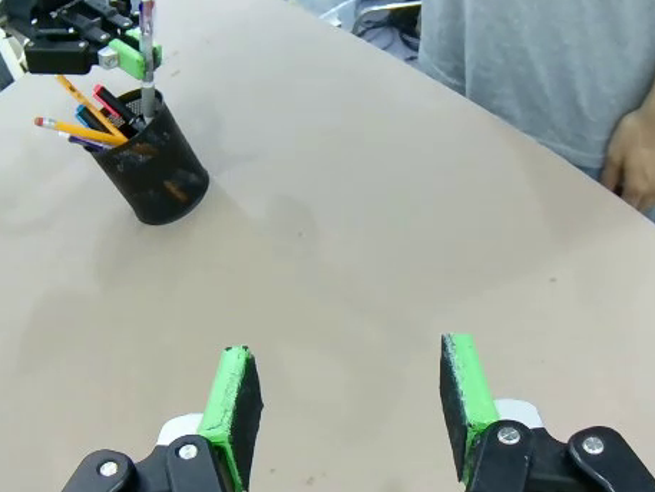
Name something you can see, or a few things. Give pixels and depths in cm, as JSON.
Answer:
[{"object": "orange-yellow pencil", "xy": [75, 129], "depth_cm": 38.4}]

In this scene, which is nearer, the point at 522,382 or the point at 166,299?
the point at 522,382

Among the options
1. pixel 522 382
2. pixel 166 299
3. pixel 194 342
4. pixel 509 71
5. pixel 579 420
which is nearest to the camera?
pixel 579 420

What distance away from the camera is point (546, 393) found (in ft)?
0.95

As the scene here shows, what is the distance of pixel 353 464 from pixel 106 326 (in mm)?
239

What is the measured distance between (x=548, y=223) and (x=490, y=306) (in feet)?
0.27

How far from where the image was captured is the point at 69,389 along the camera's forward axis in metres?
0.38

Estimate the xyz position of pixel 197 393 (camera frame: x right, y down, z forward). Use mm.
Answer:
(-93, 104, 351)

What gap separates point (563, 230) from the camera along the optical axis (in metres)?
0.35

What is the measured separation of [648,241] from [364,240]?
21.4cm

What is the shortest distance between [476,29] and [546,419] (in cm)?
43.7

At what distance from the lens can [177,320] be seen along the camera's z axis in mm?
393

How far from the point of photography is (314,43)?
57.7 centimetres

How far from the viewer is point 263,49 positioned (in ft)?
1.97

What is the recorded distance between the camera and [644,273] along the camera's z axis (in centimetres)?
31.5

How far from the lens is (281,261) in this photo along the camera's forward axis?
0.40 m

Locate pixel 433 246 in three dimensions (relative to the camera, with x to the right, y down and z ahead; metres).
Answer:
(0.077, 0.000, 0.375)

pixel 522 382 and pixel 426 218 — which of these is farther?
pixel 426 218
